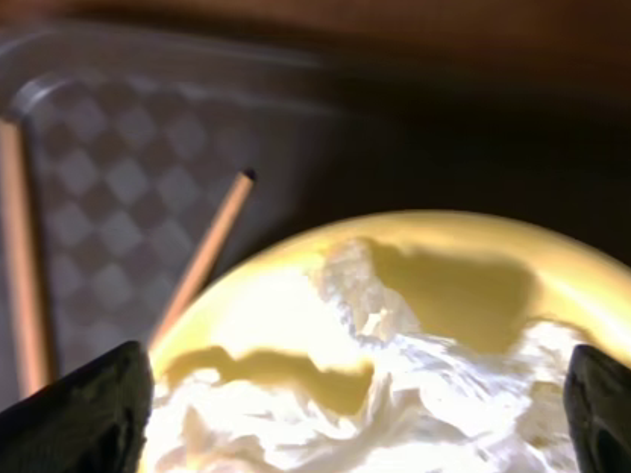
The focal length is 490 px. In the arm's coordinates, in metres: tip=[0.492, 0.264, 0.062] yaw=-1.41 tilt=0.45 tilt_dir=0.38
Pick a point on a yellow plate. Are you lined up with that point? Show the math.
Yellow plate: pixel (486, 272)
Spot straight below the gripper: (367, 335)
Offset right in the picture ≈ 0.034 m
Offset up in the picture ≈ 0.017 m
Picture right, in the arm's axes = (cos(yaw), sin(yaw)) = (cos(-1.41), sin(-1.41)) = (0.160, -0.987)
Picture up, in the arm's axes = (-sin(yaw), cos(yaw)) = (0.987, 0.160)
Move = offset right · picture right + offset up · picture up = 0.034 · (0.160, -0.987) + 0.017 · (0.987, 0.160) = (0.022, -0.031) m
Goal = tip + move = (0.492, 0.264) + (0.022, -0.031) = (0.514, 0.233) m
Length of the move = √(0.022² + (-0.031)²) = 0.038 m
Lined up (within 0.02 m)? 0.038 ≥ 0.02, so no
